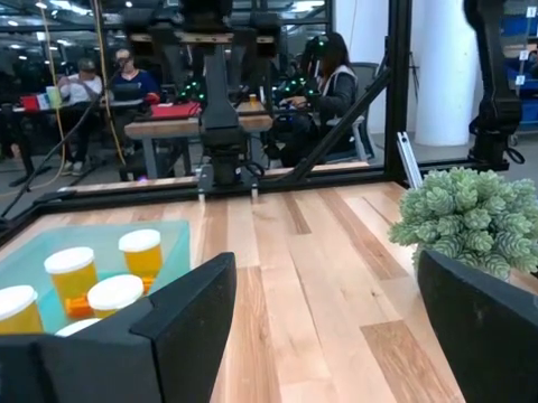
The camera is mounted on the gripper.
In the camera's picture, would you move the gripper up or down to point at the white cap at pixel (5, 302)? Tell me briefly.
It's down.
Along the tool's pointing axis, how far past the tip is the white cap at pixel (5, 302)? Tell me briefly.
I'd say 163 mm.
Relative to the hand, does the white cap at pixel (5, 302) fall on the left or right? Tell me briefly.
For the white cap at pixel (5, 302), it's left.
